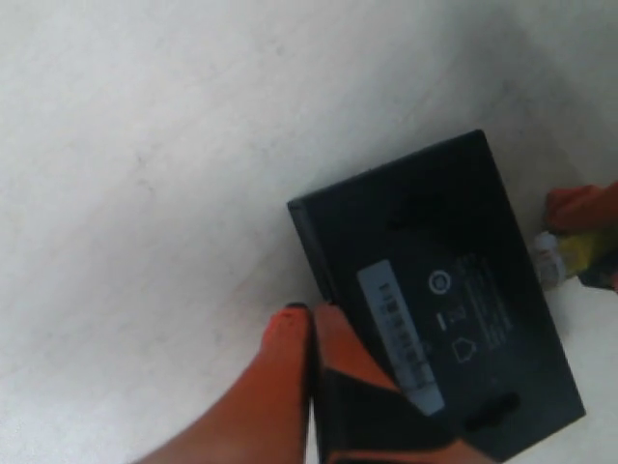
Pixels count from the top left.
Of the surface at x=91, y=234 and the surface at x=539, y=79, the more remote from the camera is the surface at x=539, y=79.
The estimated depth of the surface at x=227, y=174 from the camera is 13.3 centimetres.
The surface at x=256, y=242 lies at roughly 13.4 centimetres from the camera.
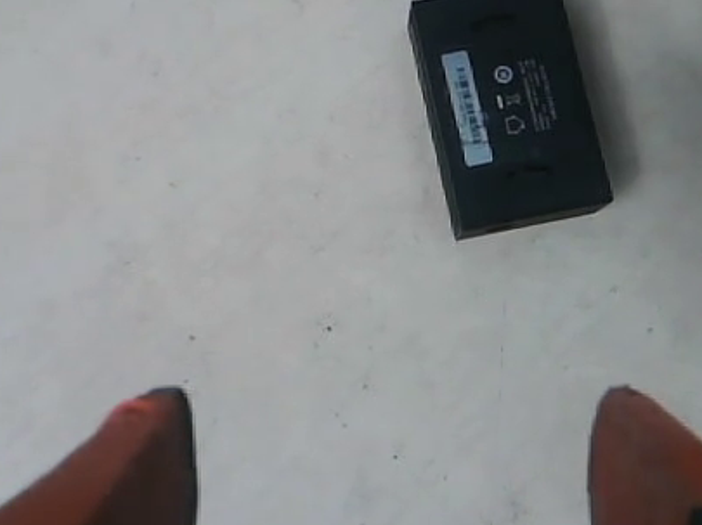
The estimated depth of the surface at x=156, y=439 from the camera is 10.2 centimetres.
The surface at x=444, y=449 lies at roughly 29.3 centimetres from the camera.
